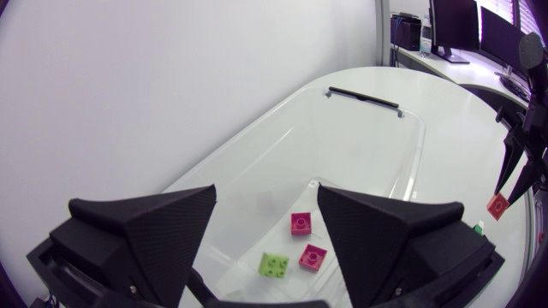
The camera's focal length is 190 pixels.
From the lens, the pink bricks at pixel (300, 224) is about 29 centimetres away.
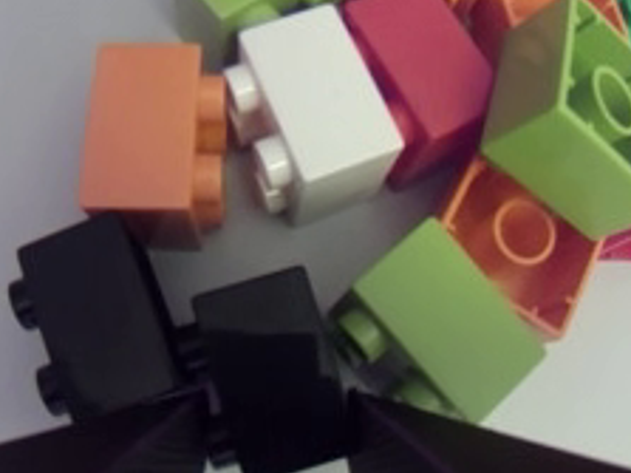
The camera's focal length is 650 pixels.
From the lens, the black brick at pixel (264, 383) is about 10 centimetres away.
